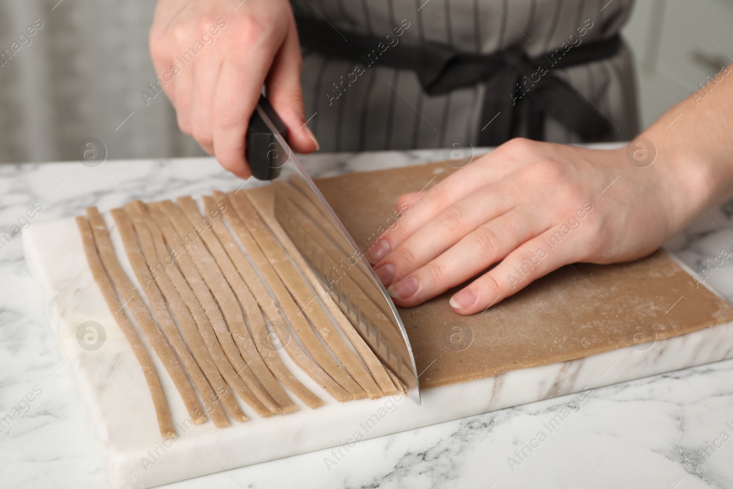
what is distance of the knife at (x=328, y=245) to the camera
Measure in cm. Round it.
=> 60 centimetres from the camera.
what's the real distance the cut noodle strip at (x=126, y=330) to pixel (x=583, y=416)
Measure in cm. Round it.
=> 26 centimetres or so.
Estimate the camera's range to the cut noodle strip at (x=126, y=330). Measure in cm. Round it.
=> That's 56 centimetres.
